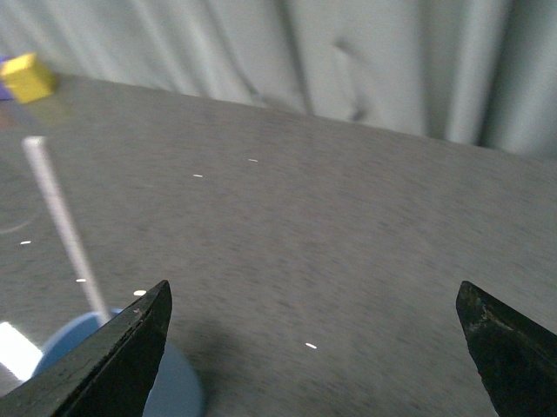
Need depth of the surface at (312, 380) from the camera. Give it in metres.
approx. 0.266 m
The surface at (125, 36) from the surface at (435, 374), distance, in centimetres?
approx. 61.2 cm
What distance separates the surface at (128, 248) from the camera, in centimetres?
approx. 39.4 cm
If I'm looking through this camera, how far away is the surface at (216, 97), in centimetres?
approx. 54.7 cm
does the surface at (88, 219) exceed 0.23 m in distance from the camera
yes
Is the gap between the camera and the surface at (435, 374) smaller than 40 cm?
yes
